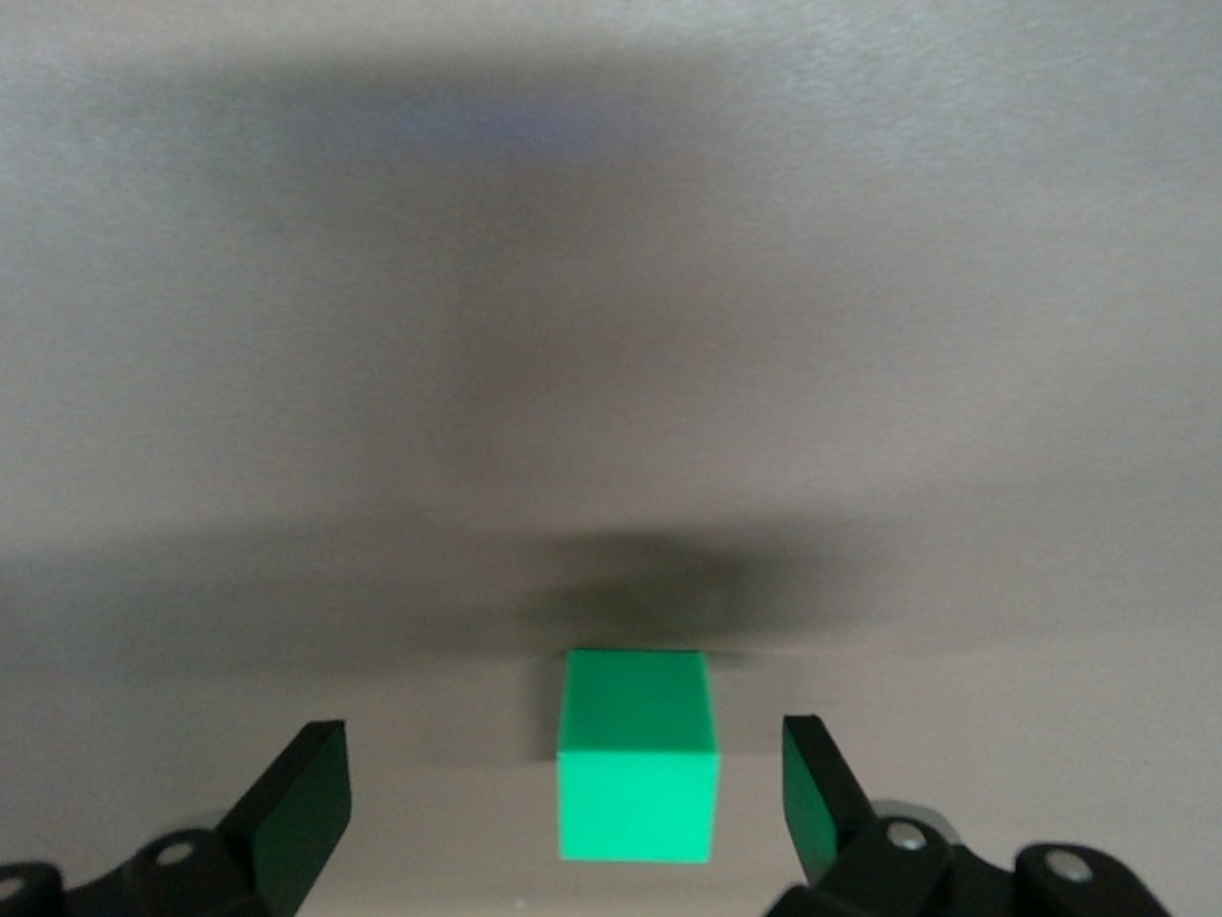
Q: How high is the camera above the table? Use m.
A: Around 0.152 meters
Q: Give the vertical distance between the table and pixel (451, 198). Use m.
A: Around 0.000 meters
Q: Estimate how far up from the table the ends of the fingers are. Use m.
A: Around 0.029 meters
